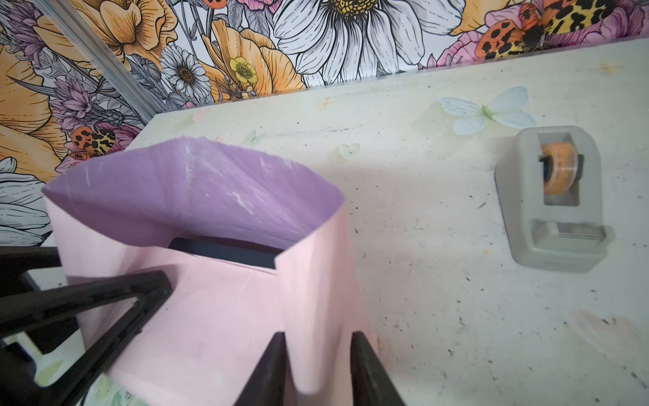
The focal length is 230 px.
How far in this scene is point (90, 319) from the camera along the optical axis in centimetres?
11.7

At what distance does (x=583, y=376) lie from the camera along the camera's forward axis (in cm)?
15.8

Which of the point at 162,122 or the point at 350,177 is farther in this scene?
the point at 162,122

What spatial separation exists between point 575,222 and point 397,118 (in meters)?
0.237

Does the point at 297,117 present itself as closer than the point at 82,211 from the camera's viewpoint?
No

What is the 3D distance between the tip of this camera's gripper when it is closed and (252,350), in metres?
0.032

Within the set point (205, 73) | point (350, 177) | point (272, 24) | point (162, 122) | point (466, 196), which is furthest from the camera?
point (162, 122)

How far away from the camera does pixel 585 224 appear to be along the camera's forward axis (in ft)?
0.588

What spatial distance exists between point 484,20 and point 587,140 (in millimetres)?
273

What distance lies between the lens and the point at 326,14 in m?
0.395

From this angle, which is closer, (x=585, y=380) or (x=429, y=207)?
(x=585, y=380)

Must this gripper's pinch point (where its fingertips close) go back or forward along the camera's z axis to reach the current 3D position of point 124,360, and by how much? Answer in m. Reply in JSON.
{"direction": "forward", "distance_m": 0.019}

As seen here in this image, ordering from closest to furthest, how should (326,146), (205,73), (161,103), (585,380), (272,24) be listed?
(585,380), (326,146), (272,24), (205,73), (161,103)

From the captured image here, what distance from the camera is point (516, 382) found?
0.166m

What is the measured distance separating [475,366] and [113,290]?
24.5 centimetres

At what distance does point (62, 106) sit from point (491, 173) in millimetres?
841

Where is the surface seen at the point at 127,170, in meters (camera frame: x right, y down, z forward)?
(-0.098, -0.022, 0.117)

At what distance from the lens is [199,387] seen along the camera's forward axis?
0.335 feet

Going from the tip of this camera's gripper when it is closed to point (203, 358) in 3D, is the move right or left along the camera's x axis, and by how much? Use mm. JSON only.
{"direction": "left", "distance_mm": 54}

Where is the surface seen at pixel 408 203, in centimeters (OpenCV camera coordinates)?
(10.6, -1.2, 26.7)

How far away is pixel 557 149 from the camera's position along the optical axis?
18.8cm

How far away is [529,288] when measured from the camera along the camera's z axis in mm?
193

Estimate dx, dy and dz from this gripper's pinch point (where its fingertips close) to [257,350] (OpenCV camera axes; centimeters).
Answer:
(-2.7, 0.8, 1.0)

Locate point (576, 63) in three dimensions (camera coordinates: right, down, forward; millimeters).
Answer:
(347, -191, 306)

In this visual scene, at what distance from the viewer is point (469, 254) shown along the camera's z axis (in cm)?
22.0

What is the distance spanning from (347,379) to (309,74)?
1.732ft

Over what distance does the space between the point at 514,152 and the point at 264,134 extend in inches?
14.61
